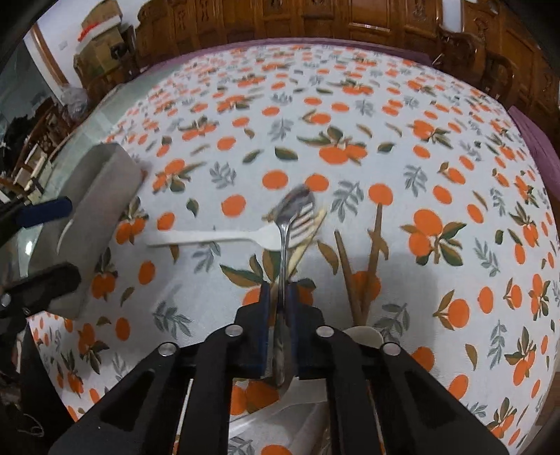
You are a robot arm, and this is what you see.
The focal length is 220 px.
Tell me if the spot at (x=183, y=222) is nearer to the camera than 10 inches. yep
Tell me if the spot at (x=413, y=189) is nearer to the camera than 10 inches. yep
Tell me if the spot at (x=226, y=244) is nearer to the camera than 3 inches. nope
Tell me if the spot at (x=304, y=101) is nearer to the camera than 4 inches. nope
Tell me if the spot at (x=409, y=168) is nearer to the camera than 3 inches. nope
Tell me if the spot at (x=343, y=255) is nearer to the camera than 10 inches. yep
